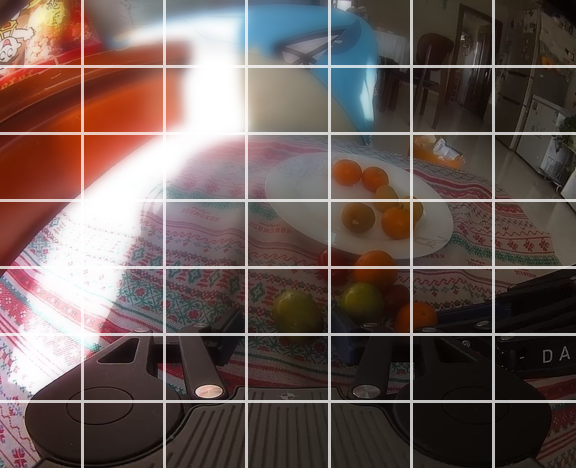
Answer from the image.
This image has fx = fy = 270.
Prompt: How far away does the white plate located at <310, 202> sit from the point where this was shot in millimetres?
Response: roughly 265 mm

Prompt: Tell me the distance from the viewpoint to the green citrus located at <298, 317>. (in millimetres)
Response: roughly 150 mm

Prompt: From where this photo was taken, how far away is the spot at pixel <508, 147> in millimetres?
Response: roughly 2213 mm

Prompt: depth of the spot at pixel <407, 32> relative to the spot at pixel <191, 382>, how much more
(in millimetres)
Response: roughly 2108 mm

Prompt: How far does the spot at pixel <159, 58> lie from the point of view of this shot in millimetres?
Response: roughly 275 mm

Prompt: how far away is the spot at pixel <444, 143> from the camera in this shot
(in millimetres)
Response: roughly 692 mm

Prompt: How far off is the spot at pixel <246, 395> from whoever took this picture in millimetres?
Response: roughly 58 mm

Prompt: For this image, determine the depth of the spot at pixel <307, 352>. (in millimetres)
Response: roughly 154 mm

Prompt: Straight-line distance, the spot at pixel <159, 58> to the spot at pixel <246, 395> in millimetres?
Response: roughly 410 mm

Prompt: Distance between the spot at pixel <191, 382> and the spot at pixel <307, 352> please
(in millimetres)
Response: roughly 102 mm

